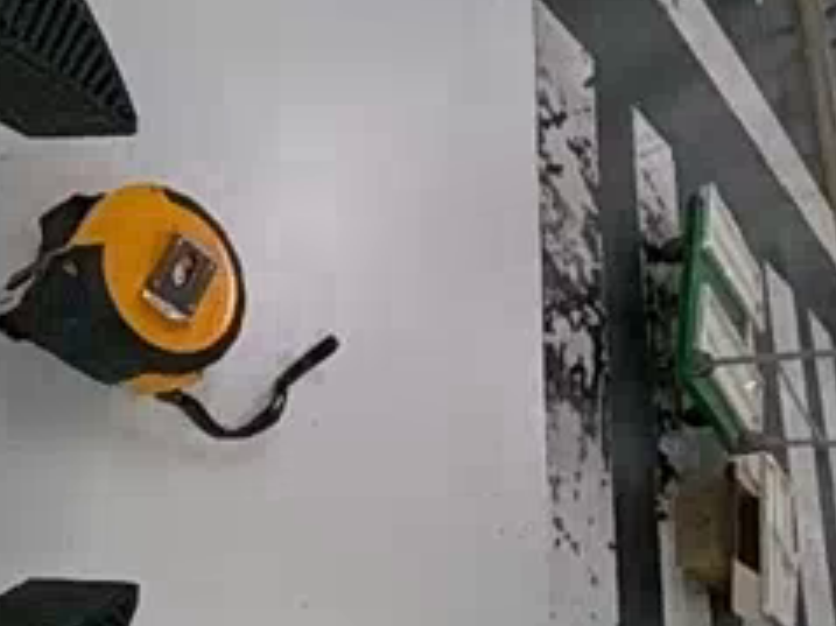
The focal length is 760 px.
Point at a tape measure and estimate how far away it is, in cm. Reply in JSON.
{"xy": [124, 299], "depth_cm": 26.7}
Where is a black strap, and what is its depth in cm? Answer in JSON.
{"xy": [327, 347], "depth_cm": 37.3}
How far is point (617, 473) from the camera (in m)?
2.320
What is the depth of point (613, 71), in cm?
294.5
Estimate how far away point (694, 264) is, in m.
2.614
